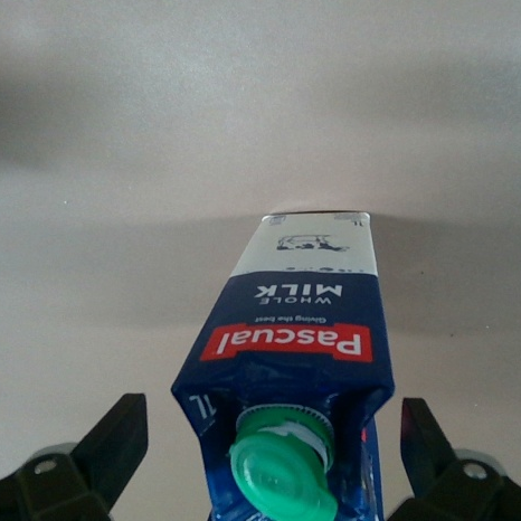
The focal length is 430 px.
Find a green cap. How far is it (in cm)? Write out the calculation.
Location: (282, 451)
Endpoints: (231, 463), (331, 463)
Apparent size = 331 − 231 = 100 px
True size ≈ 2.9 cm
Depth = focal length × true size / apparent size = 430 × 2.9 / 100 = 12.5 cm
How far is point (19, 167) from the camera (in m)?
0.310
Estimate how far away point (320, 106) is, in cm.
27.8
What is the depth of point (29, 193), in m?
0.317
